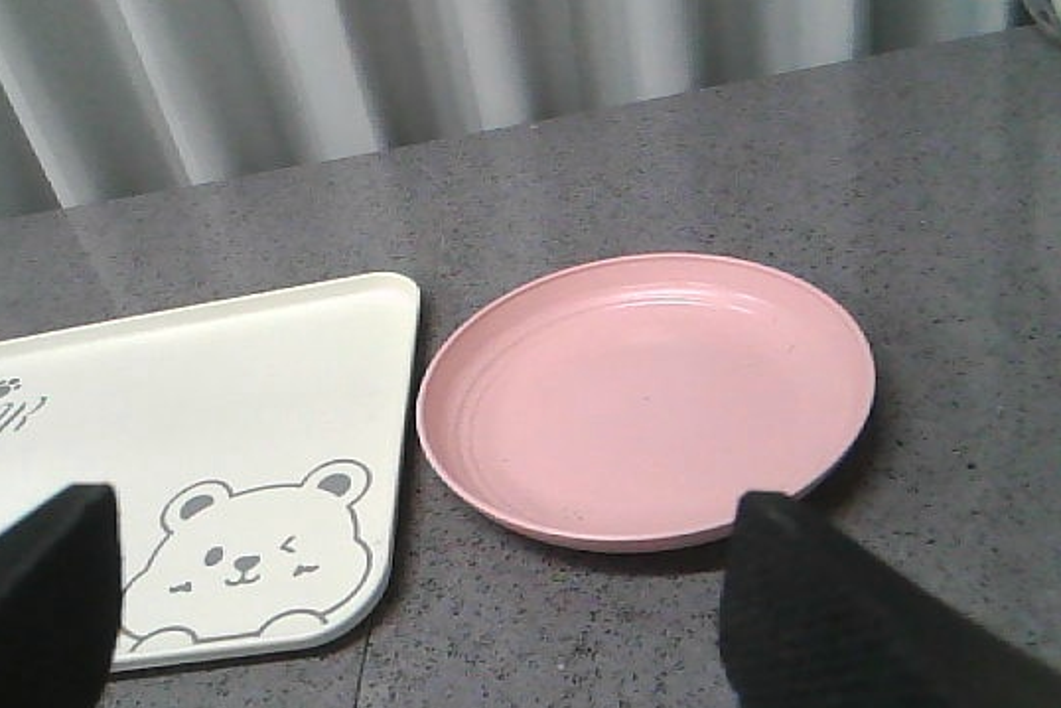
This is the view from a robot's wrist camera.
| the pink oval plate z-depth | 0.449 meters |
